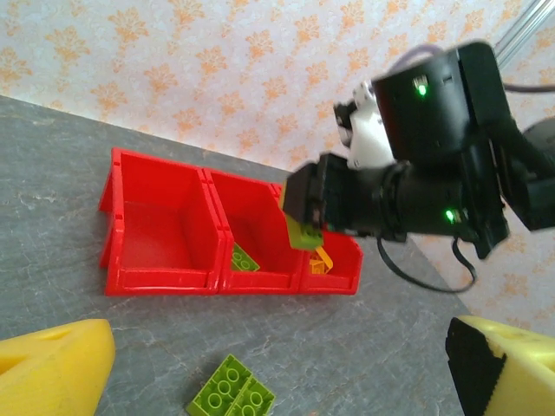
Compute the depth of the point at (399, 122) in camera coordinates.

roughly 215 millimetres

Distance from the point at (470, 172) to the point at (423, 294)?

roughly 564 millimetres

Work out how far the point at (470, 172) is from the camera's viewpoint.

roughly 211 millimetres

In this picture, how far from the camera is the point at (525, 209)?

roughly 197 millimetres

